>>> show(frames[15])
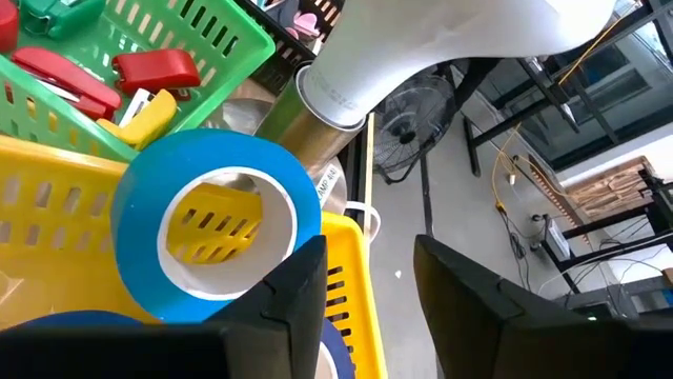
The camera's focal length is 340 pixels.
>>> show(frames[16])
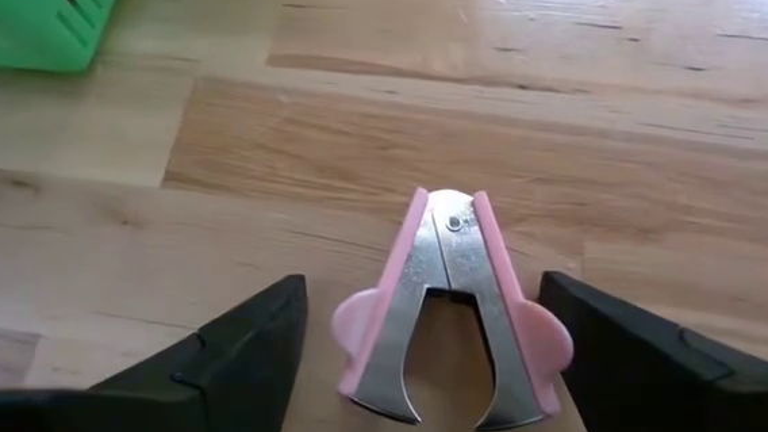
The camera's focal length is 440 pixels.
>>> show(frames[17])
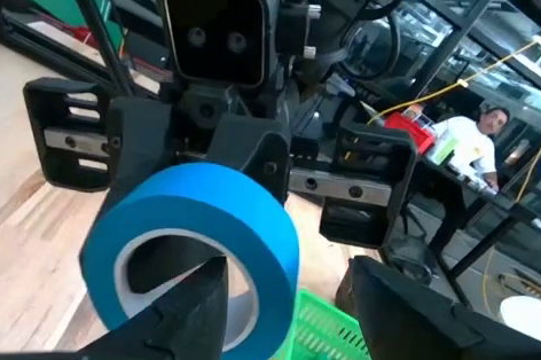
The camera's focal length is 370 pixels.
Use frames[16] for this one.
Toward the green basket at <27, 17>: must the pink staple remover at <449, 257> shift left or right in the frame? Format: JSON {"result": "left"}
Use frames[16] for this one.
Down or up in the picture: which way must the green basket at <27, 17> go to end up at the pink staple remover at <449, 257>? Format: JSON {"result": "down"}
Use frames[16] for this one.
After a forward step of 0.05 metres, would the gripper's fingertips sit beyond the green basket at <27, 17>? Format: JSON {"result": true}
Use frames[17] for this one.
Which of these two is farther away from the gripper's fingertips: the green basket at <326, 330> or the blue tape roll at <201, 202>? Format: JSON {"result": "green basket"}
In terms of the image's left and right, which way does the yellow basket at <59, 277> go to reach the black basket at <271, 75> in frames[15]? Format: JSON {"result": "right"}
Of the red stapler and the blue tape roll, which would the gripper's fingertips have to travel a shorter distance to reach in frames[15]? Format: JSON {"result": "blue tape roll"}
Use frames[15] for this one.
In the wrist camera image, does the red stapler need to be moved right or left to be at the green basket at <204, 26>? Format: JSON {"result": "right"}
